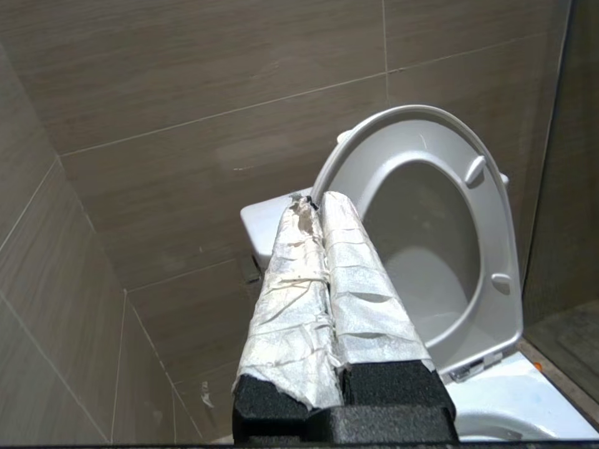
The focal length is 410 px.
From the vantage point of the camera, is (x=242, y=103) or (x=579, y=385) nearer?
(x=242, y=103)

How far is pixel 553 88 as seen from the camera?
0.869 meters

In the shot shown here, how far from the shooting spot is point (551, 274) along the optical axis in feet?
3.752

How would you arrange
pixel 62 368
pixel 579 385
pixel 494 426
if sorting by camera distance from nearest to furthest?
pixel 62 368 → pixel 494 426 → pixel 579 385

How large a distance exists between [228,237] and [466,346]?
0.490 metres

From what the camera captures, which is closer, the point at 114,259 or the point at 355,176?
the point at 355,176

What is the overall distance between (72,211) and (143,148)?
158mm

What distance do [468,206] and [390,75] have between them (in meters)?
0.317

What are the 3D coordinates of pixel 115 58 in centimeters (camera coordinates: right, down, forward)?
(-28.4, -25.6, 61.0)

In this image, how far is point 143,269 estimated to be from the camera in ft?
2.662

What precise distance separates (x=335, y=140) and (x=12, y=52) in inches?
21.47

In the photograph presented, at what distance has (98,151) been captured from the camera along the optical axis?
66.6 centimetres

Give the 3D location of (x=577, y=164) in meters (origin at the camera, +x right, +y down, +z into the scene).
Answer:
(0.665, -0.143, 1.002)

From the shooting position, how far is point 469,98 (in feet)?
2.786

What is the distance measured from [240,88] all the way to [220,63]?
0.052 metres

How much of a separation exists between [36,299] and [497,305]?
0.676m

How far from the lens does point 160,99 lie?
0.661 metres

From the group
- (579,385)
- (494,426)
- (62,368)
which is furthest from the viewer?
(579,385)

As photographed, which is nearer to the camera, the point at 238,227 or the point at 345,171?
the point at 345,171

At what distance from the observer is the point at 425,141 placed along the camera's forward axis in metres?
0.546

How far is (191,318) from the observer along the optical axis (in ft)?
3.012

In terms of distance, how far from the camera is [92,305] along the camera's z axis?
2.012 ft

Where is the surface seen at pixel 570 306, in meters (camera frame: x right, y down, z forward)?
(0.847, 0.258, 1.301)
